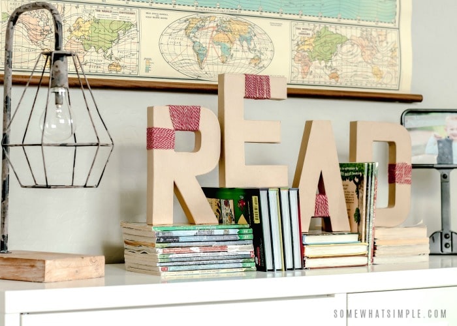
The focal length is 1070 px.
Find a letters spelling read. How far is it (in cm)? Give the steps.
Pixel: (242, 175)
Edges: (148, 158), (409, 162)
Size in the image = √((409 − 148)² + (162 − 158)²) = 261 px
Physical size ≈ 46.0 cm
Distance from the camera = focal length × physical size / size in the image = 1070 × 46.0 / 261 = 188.6 cm
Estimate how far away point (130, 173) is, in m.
1.976
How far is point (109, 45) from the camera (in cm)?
195.6
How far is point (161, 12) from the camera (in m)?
1.993
